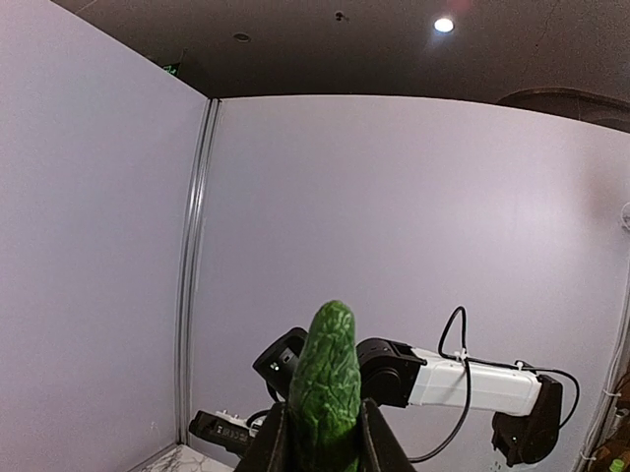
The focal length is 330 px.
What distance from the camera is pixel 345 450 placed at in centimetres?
7.4

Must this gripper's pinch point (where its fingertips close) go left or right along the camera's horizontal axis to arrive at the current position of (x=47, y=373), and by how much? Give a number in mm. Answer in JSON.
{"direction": "left", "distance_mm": 493}

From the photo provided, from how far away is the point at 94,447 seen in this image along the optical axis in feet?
1.65

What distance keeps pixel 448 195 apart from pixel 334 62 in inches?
84.28

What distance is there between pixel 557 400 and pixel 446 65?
2.44 m

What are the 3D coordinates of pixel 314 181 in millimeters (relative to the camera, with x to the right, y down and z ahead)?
(-14, -133, 717)

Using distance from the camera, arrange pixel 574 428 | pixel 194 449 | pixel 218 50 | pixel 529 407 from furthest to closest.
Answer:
pixel 218 50 → pixel 194 449 → pixel 574 428 → pixel 529 407

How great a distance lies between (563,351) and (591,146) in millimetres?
445

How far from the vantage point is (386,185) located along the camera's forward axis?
0.67 meters

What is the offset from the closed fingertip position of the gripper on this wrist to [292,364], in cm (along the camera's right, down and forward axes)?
(-3.0, 7.2, 23.3)

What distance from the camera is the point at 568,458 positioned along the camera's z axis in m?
0.50

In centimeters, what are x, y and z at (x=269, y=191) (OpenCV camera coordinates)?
(-11.9, -11.7, 74.9)

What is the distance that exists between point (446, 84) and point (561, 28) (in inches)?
41.30

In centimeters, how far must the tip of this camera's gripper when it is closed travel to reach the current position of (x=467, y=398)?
30.9

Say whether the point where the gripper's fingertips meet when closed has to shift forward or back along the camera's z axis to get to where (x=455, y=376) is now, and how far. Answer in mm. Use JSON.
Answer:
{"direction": "forward", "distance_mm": 230}

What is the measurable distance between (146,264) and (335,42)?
2130 mm

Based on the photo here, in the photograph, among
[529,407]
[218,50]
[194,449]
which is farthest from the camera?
[218,50]

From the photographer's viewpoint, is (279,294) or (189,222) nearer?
(279,294)

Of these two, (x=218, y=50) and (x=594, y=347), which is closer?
(x=594, y=347)

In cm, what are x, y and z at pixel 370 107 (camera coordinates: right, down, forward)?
(10.9, -29.8, 68.8)

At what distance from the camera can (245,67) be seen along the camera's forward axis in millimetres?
2502

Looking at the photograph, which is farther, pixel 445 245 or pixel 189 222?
pixel 189 222

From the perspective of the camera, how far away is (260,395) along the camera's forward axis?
2.390ft

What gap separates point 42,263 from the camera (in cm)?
42.3

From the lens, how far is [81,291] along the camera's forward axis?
50.5cm

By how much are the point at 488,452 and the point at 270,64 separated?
9.187ft

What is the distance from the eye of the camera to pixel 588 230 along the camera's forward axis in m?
0.54
